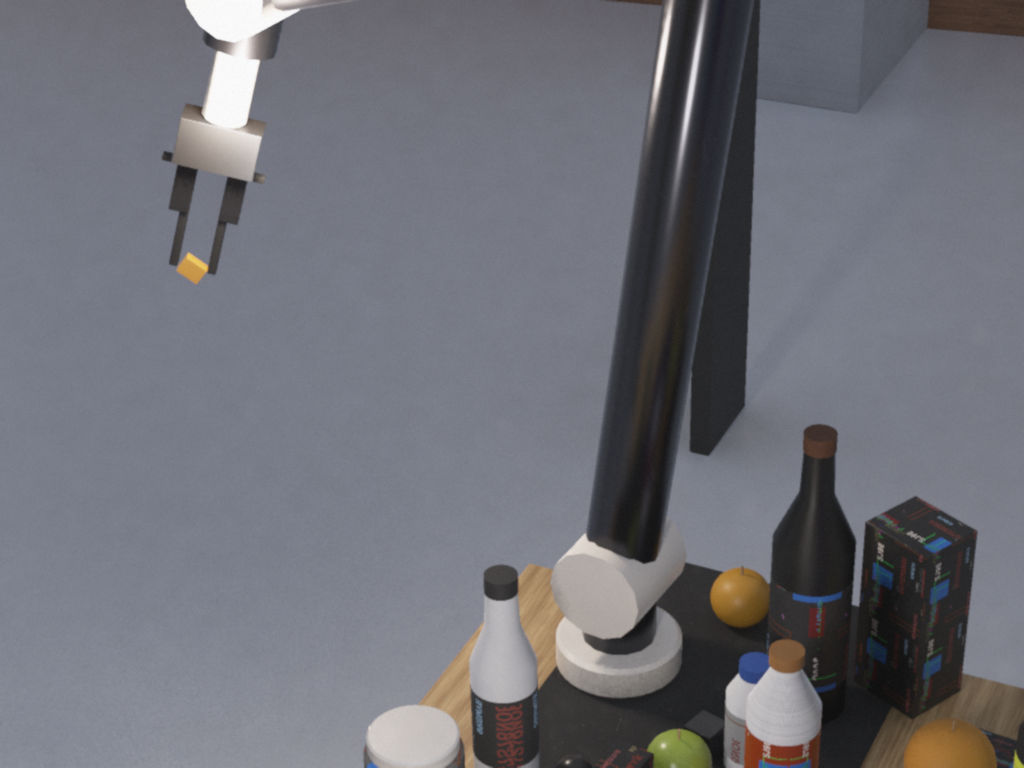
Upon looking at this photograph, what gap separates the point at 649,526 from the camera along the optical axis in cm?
196.1

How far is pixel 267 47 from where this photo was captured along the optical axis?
202.5 centimetres

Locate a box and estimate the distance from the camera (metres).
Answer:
(914,606), 1.941 metres

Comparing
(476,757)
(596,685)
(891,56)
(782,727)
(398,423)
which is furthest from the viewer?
(891,56)

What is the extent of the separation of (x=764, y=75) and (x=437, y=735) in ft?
10.535

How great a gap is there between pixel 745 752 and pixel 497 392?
1.927 metres

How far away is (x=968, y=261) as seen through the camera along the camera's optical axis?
411.7 centimetres

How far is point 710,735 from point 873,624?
7.63 inches

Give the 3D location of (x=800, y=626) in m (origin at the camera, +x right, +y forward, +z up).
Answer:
(0.264, 1.938, -0.222)

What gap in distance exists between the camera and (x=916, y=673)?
1971 mm

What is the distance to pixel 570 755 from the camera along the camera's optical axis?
75.38 inches

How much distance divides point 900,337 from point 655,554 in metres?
1.971

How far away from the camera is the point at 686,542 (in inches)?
130.51

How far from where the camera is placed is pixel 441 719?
1.830 meters

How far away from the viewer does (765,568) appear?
3250 millimetres

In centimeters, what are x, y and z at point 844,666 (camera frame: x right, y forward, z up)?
(31.1, 198.1, -26.4)

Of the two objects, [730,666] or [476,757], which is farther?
[730,666]

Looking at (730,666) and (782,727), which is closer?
(782,727)
